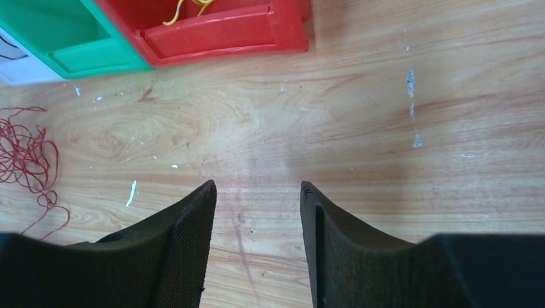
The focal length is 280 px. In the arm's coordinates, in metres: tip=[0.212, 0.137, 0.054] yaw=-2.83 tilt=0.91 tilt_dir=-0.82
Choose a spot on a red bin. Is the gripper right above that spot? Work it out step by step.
Red bin: pixel (241, 27)
Where the gripper would land: (293, 177)
Offset right in the image ≈ -0.012 m
Offset up in the image ≈ 0.088 m
Image right, in the arm's axes = (cos(yaw), sin(yaw)) = (cos(-2.83), sin(-2.83)) = (-0.952, -0.307)
Image up, in the arm's axes = (-sin(yaw), cos(yaw)) = (0.307, -0.952)
Move = offset right × image right + offset up × image up = -0.012 × (-0.952, -0.307) + 0.088 × (0.307, -0.952) = (0.038, -0.080) m
Goal = tip + move = (0.212, 0.137) + (0.038, -0.080) = (0.250, 0.057) m
Length of the move = √(0.038² + (-0.080)²) = 0.089 m
Lined up (within 0.02 m)? 0.089 ≥ 0.02, so no
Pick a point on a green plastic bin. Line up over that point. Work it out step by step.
Green plastic bin: pixel (63, 29)
Where the gripper would land: (293, 177)
Offset right in the image ≈ -0.207 m
Offset up in the image ≈ 0.122 m
Image right, in the arm's axes = (cos(yaw), sin(yaw)) = (cos(-2.83), sin(-2.83)) = (-0.952, -0.307)
Image up, in the arm's axes = (-sin(yaw), cos(yaw)) = (0.307, -0.952)
Move = offset right × image right + offset up × image up = -0.207 × (-0.952, -0.307) + 0.122 × (0.307, -0.952) = (0.235, -0.053) m
Goal = tip + move = (0.212, 0.137) + (0.235, -0.053) = (0.447, 0.084) m
Length of the move = √(0.235² + (-0.053)²) = 0.241 m
Lined up already (within 0.02 m)? 0.241 ≥ 0.02, so no
